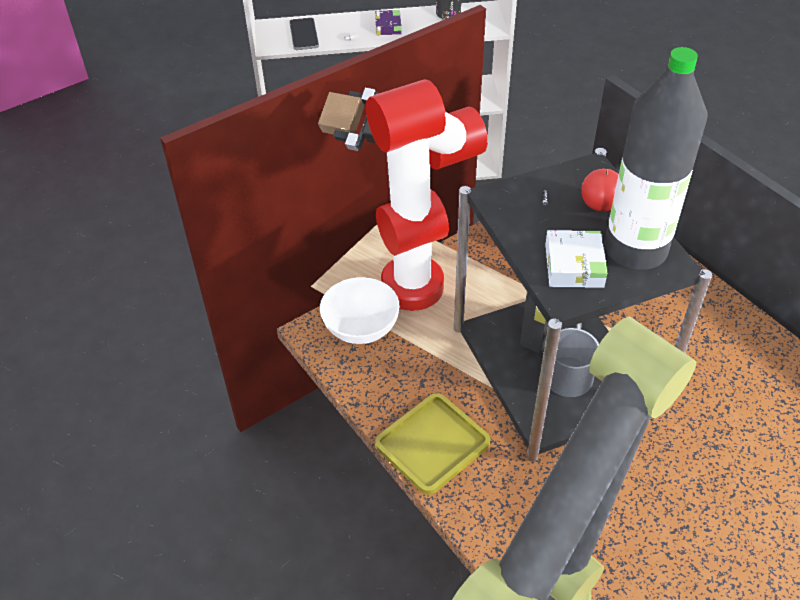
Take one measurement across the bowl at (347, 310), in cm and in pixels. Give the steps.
True size ≈ 13.5 cm
Endpoints: (320, 310), (398, 310)
Size in pixels = 398 - 320 = 78 px
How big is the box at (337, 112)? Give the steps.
True size ≈ 7.1 cm
Endpoints: (323, 108), (359, 120)
Size in pixels = √((359 - 323)² + (120 - 108)²) = 38 px
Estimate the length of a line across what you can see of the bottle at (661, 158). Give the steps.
True size ≈ 8.4 cm
Endpoints: (624, 149), (692, 166)
Size in pixels = √((692 - 624)² + (166 - 149)²) = 70 px
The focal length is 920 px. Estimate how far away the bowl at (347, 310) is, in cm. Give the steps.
Depth = focal length · true size / size in pixels = 920 · 13.5 / 78 = 159.2 cm
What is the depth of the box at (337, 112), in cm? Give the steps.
Depth = focal length · true size / size in pixels = 920 · 7.1 / 38 = 171.9 cm
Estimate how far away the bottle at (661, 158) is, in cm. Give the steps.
Depth = focal length · true size / size in pixels = 920 · 8.4 / 70 = 110.4 cm
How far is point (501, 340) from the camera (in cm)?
157.2
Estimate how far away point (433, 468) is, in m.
1.424
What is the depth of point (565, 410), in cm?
147.5
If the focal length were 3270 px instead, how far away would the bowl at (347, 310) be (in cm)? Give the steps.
Depth = focal length · true size / size in pixels = 3270 · 13.5 / 78 = 566.0 cm
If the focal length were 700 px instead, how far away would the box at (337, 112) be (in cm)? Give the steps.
Depth = focal length · true size / size in pixels = 700 · 7.1 / 38 = 130.8 cm
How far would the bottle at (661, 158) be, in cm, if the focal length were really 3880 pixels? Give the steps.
Depth = focal length · true size / size in pixels = 3880 · 8.4 / 70 = 465.6 cm
